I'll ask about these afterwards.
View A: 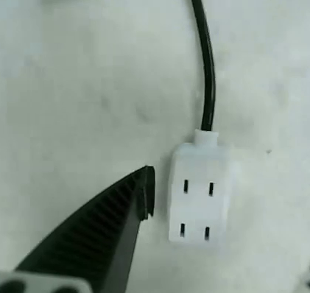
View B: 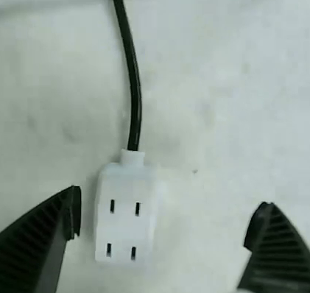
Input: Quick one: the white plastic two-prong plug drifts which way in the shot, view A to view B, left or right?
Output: Left
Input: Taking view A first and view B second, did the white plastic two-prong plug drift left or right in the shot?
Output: Left
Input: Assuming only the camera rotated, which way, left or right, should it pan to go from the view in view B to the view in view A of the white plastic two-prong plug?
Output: Left
